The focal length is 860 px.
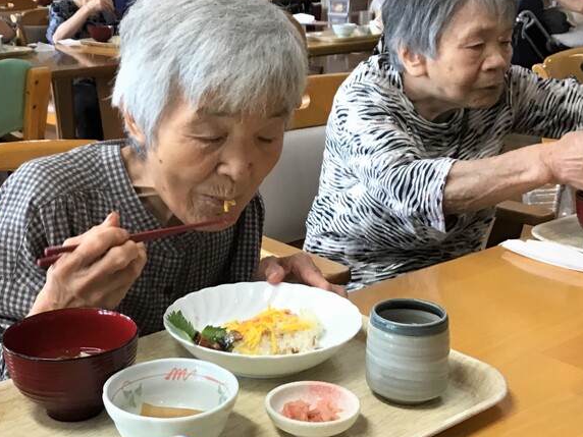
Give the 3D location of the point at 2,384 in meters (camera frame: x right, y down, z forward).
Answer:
(-0.32, 0.18, 0.94)

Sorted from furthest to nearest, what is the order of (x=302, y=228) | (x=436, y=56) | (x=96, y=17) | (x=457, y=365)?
(x=96, y=17) > (x=302, y=228) > (x=436, y=56) > (x=457, y=365)

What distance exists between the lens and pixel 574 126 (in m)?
1.90

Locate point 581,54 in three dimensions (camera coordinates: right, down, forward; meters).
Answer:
(0.83, -0.47, 2.53)

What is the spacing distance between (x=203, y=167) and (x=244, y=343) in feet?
0.76

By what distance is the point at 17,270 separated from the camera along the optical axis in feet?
3.64

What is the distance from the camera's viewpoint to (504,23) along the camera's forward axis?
1602 mm

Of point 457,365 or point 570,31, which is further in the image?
point 570,31

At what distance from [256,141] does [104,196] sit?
0.24 m

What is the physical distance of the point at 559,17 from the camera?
4.92 metres

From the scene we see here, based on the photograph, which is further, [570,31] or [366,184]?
[570,31]

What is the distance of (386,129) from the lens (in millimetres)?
1563

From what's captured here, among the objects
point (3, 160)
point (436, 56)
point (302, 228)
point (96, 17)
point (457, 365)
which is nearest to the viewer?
point (457, 365)

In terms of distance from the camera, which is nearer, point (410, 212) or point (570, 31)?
point (410, 212)

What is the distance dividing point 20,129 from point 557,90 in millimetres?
1707

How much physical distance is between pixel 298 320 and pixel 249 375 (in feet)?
0.43

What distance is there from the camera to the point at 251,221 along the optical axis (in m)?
1.41

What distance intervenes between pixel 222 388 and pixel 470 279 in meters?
0.57

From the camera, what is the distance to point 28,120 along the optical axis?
271 cm

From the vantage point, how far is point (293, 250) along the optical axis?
64.0 inches

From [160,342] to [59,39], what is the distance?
12.8ft

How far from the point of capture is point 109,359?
857 millimetres

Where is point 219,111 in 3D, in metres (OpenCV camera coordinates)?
(-0.09, -0.13, 1.06)
